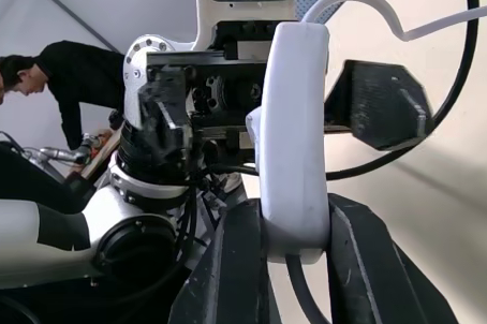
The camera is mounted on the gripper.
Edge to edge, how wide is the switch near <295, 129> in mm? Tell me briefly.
I'd put it at 14 millimeters.

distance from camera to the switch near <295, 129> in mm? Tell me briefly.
Around 92 millimeters.

